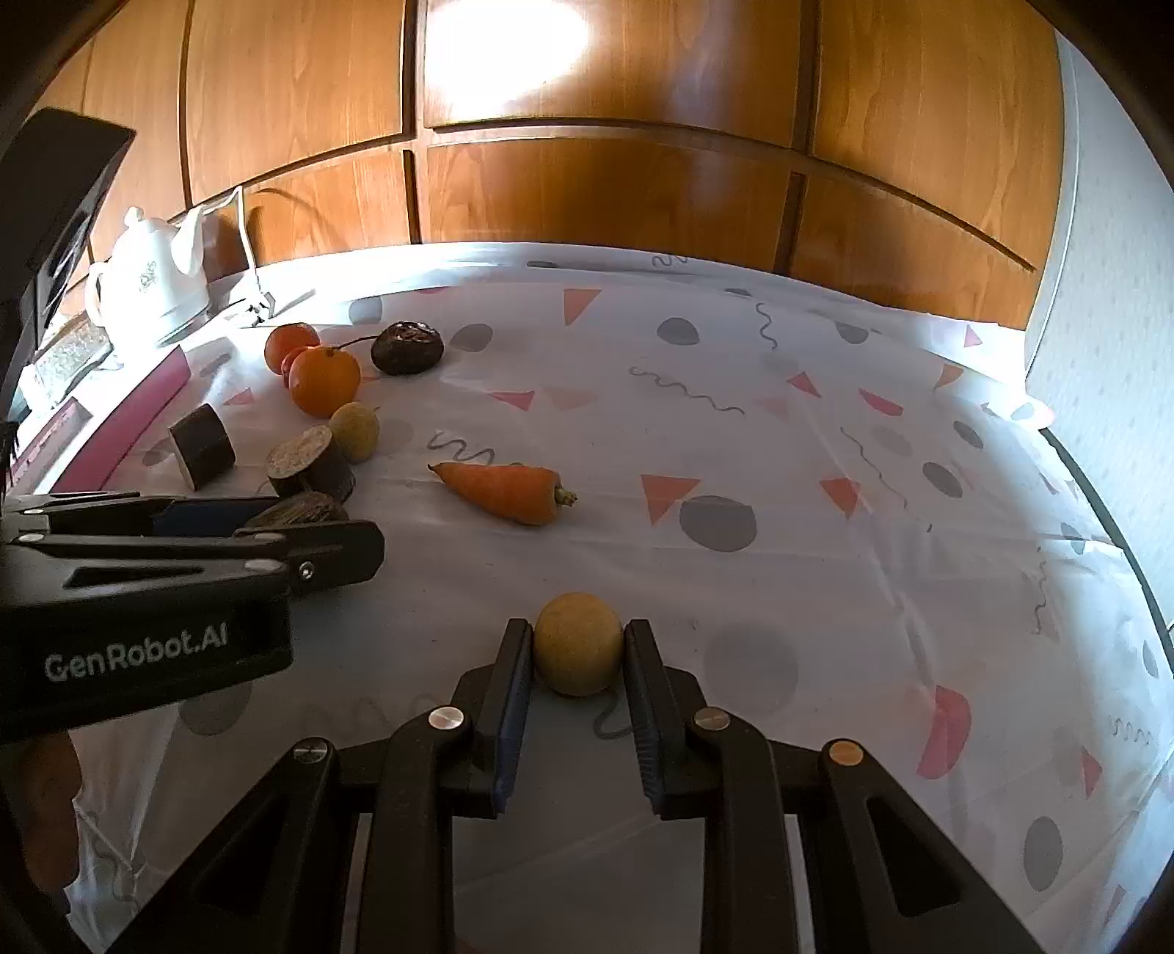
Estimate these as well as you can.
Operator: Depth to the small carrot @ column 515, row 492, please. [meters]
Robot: Approximately 0.154 meters.
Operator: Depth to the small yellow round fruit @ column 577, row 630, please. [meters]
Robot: Approximately 0.108 meters.
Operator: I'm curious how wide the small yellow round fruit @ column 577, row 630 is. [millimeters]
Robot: It's about 22 millimeters across.
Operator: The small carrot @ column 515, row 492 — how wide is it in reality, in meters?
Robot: Around 0.018 meters across.
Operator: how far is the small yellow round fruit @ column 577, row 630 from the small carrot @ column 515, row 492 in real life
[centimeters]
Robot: roughly 6.2 centimeters
